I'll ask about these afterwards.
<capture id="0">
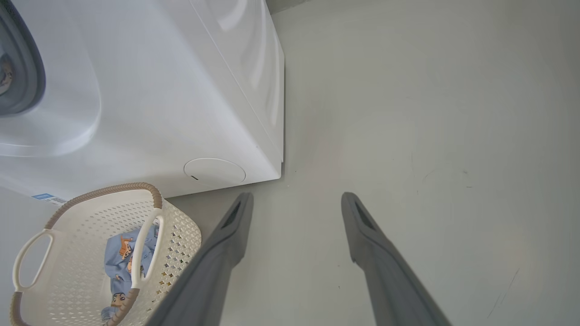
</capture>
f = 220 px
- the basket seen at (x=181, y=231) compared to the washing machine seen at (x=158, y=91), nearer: the washing machine
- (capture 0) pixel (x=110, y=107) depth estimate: 26.3 centimetres
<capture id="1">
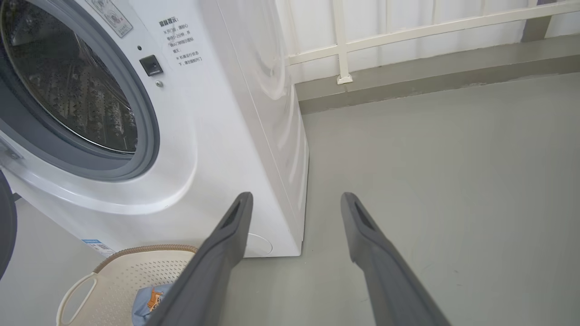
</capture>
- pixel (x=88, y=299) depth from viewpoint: 43.4 centimetres
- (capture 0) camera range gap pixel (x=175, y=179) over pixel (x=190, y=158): 5.9 centimetres
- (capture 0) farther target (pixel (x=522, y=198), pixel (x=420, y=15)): pixel (x=420, y=15)
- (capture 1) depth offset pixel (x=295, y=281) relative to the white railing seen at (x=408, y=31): -37.3 centimetres
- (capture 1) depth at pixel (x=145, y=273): 52.0 centimetres
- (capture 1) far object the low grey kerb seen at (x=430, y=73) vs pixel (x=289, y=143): the low grey kerb seen at (x=430, y=73)
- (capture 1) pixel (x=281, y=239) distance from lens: 46.5 centimetres
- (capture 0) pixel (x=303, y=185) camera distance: 42.3 centimetres
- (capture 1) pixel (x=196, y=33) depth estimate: 22.7 centimetres
